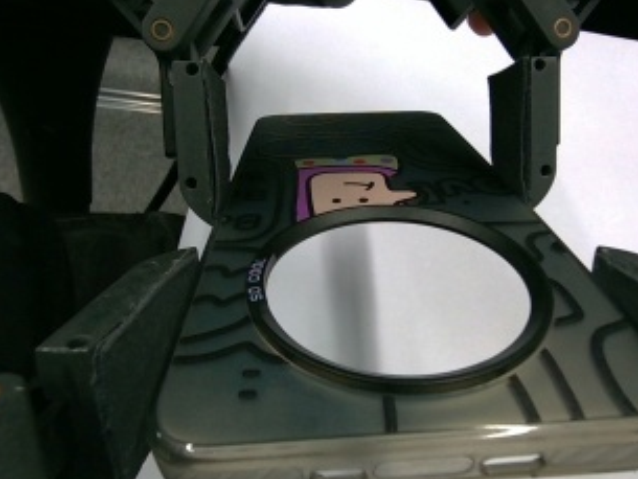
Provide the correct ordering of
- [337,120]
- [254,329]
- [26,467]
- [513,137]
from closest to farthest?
1. [26,467]
2. [254,329]
3. [513,137]
4. [337,120]

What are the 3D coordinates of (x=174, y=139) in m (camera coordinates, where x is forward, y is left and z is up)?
(0.115, 0.035, 0.025)

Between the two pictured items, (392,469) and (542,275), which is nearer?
(392,469)

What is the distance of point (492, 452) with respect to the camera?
0.059 metres

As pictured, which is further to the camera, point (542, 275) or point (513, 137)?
point (513, 137)

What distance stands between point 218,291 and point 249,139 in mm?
82

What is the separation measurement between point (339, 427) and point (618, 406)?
0.039 meters

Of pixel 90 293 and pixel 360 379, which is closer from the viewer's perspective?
pixel 360 379

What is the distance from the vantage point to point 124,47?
1.545 metres

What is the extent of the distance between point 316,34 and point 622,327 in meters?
0.374

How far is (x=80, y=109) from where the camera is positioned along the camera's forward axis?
0.423 m

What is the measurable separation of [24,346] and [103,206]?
0.908 m

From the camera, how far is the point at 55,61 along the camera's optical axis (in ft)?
1.232

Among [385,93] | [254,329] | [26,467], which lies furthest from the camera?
[385,93]

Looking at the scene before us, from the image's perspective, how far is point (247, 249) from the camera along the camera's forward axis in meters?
0.093

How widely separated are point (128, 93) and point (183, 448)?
1.492 metres

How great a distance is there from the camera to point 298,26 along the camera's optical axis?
0.397m

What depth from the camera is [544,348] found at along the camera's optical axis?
69 millimetres

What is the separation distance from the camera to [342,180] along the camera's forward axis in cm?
11.8

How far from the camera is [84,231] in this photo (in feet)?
1.218

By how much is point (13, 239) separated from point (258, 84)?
0.178m

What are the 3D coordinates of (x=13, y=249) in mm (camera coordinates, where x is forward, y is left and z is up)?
(259, 165, -6)

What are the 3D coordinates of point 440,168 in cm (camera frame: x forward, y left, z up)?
(12.7, -3.5, 2.0)
